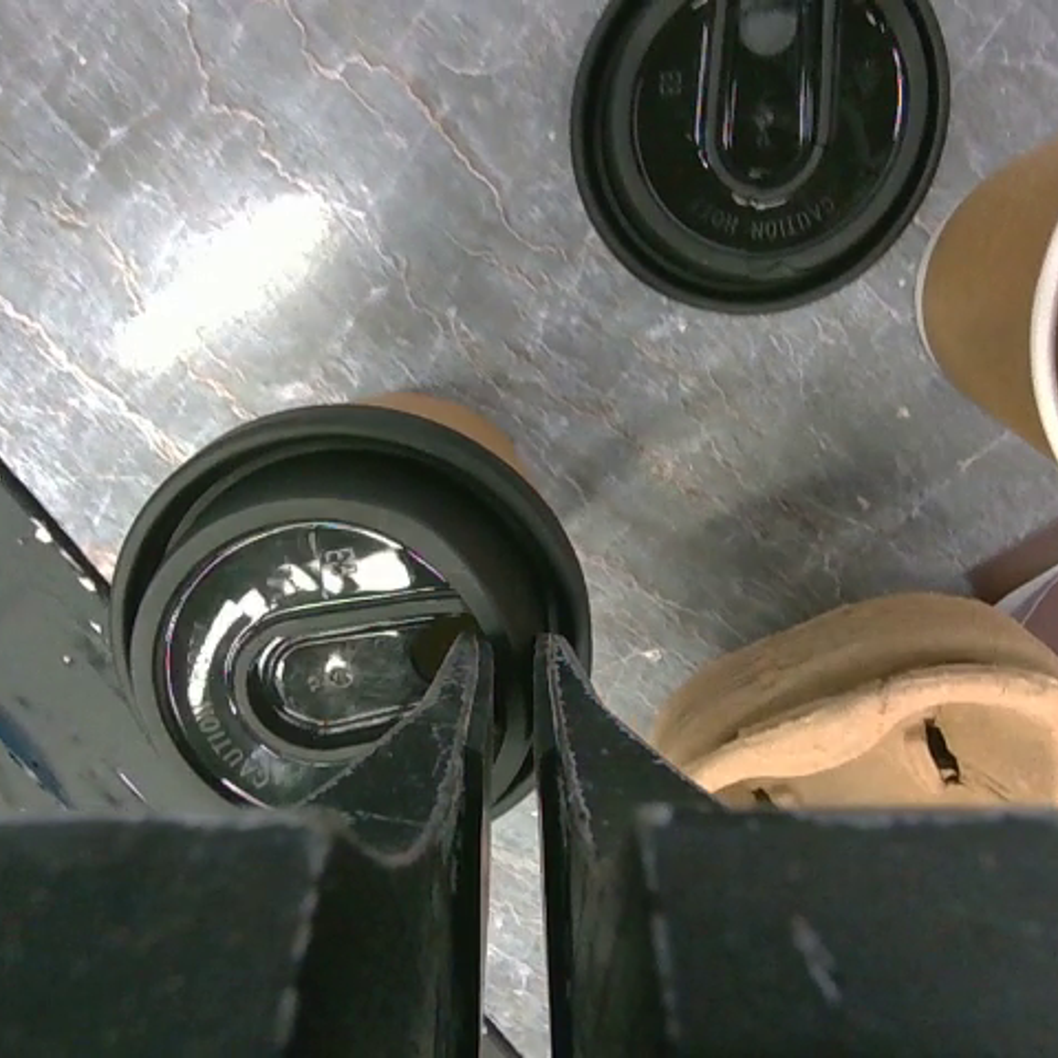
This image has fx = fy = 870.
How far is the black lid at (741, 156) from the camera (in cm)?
20.4
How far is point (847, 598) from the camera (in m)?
0.247
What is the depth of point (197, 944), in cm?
3.1
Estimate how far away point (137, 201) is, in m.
0.226
